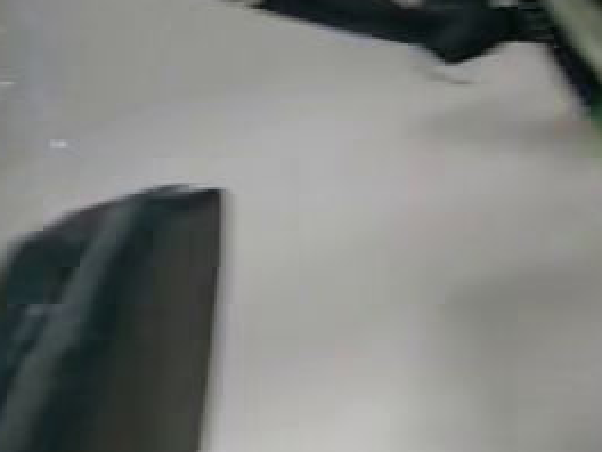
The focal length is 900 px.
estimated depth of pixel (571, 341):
16.1 cm
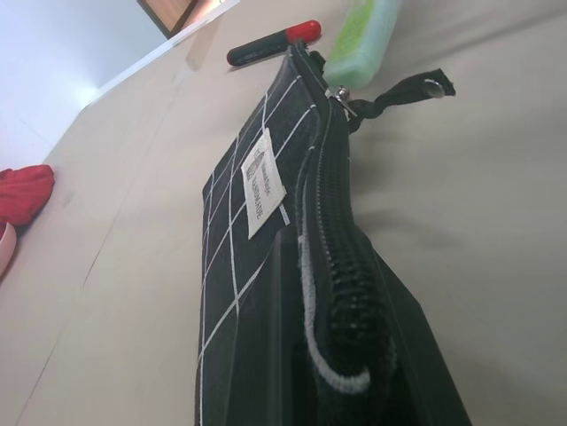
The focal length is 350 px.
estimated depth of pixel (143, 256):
26.5 cm
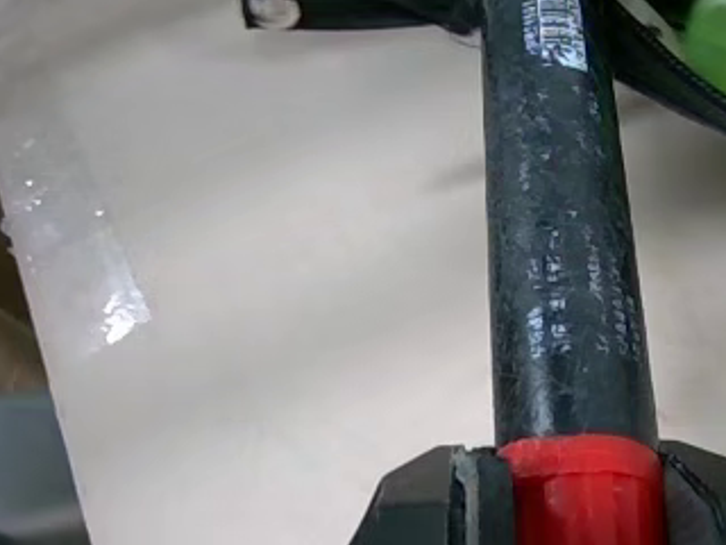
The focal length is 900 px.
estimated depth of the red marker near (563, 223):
10.3 cm
